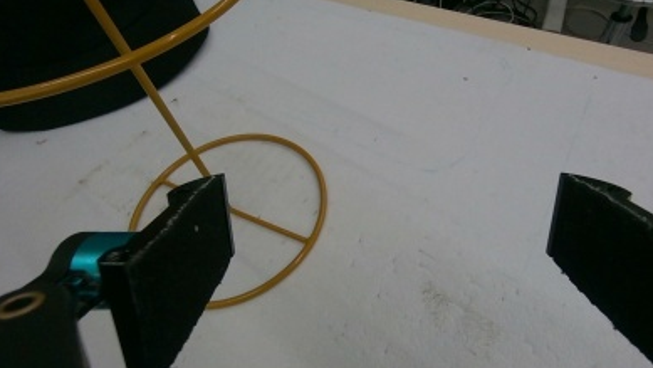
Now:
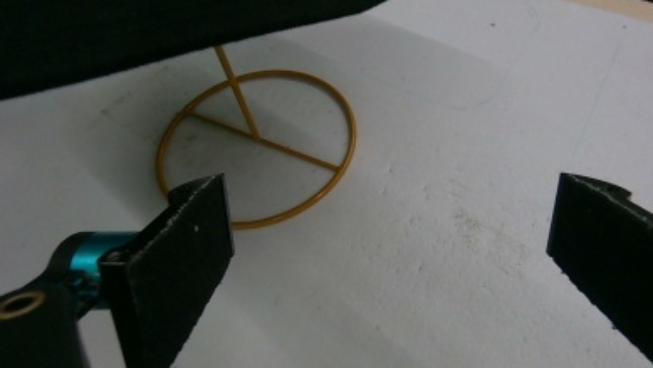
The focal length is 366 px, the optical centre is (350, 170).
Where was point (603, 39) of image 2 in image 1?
[574, 91]
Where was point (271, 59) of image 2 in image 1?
[246, 121]
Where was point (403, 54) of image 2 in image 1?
[376, 113]
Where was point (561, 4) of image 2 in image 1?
[533, 54]
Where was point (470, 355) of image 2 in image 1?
out of view
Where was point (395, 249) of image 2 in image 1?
[361, 329]
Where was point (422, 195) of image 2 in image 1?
[390, 268]
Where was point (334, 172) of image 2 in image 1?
[304, 243]
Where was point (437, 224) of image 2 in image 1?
[404, 300]
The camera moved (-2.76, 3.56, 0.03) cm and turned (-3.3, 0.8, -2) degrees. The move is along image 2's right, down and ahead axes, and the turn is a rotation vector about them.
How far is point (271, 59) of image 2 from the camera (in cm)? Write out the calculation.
Match in image 1: (246, 121)
Lens distortion: small
Without the rotation = (246, 121) rotated by (3.3, -0.8, 2) degrees = (242, 95)
Parallax in y = 95 − 59 = 36 px
Pixels from centre = 95 − 170 = -75 px
Depth = (focal length × move down − pixels from centre × move ahead) / parallax = (366 × 3.56 − (-75) × 0.03) / 36 = (1302.96 − (-2.25)) / 36 = 1305.21 / 36 = 36.3 cm
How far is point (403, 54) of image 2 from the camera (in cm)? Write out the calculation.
Match in image 1: (376, 113)
Lens distortion: small
Without the rotation = (376, 113) rotated by (3.3, -0.8, 2) degrees = (373, 92)
Parallax in y = 92 − 54 = 38 px
Pixels from centre = 92 − 170 = -78 px
Depth = (focal length × move down − pixels from centre × move ahead) / parallax = (366 × 3.56 − (-78) × 0.03) / 38 = (1302.96 − (-2.34)) / 38 = 1305.3 / 38 = 34.4 cm
